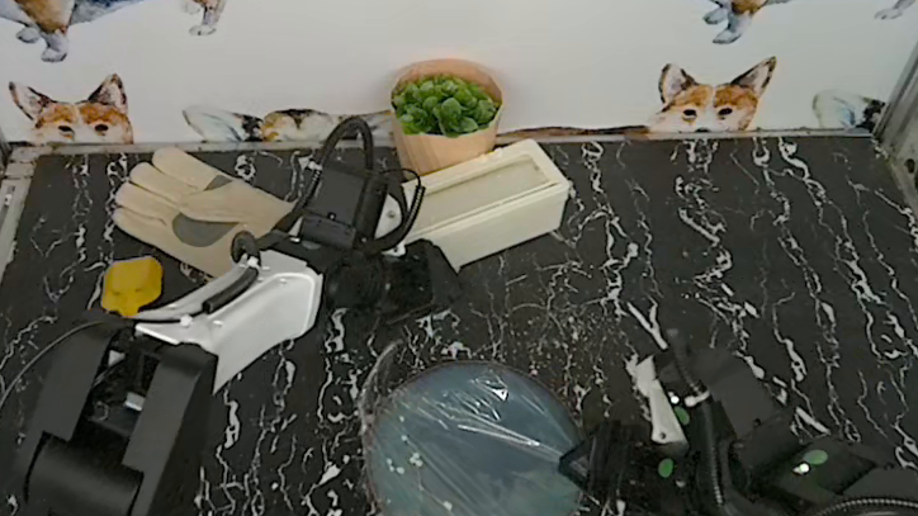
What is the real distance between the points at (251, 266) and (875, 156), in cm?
91.9
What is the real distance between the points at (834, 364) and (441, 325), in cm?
42.7
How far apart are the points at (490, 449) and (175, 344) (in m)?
0.461
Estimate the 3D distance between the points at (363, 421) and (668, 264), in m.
0.415
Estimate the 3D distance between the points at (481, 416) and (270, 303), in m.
0.375
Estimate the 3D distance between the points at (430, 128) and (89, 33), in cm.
42.7
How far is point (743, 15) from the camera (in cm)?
115.2
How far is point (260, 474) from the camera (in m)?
0.951
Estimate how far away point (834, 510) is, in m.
0.596
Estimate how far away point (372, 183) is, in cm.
82.1
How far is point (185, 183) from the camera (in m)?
1.190
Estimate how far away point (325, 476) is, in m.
0.950
